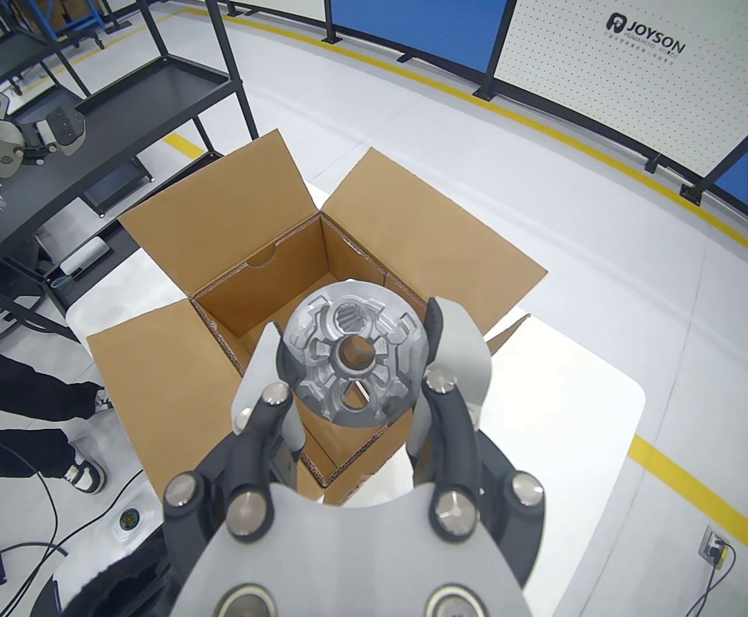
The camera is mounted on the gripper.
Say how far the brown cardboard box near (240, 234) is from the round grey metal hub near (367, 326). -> 13.7 in
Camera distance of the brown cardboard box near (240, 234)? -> 15.3 in
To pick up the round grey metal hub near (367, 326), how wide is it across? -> 2.0 in
